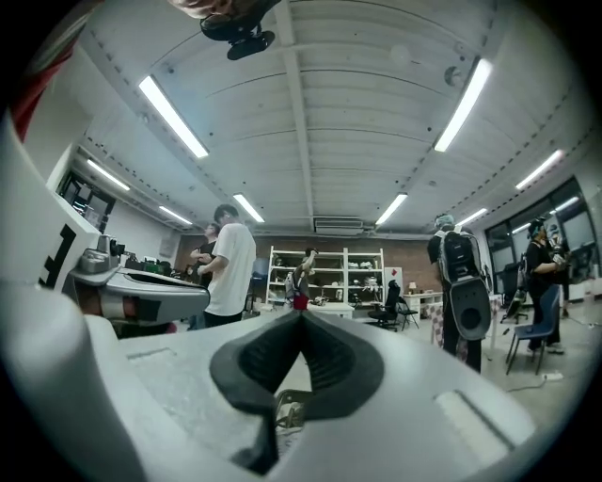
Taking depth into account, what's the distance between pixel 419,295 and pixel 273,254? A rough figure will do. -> ~450 centimetres.
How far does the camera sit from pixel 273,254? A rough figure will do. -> ~396 centimetres.
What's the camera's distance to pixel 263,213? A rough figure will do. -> ~405 centimetres.
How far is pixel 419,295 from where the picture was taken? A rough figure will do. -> ~332 centimetres.
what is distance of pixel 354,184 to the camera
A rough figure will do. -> ~264 centimetres.
